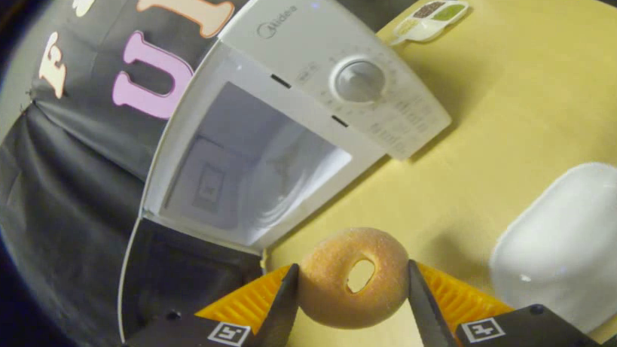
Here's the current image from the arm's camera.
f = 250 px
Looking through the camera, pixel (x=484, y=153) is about 19 cm away.
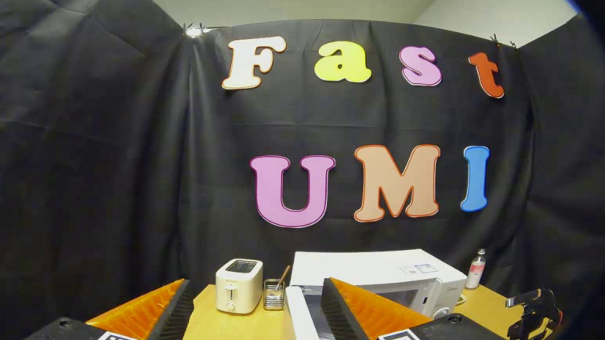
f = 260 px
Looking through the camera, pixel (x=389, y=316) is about 10 cm away.
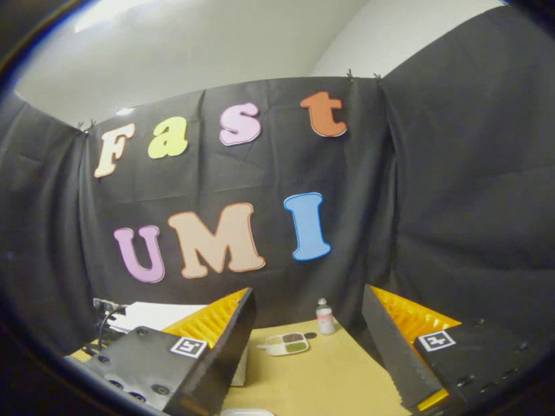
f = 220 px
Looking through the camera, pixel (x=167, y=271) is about 83 cm away.
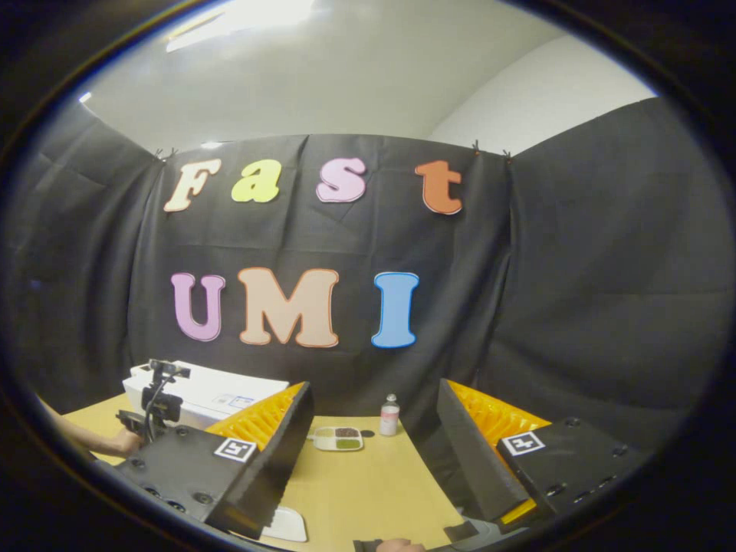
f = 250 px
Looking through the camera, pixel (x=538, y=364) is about 58 cm away.
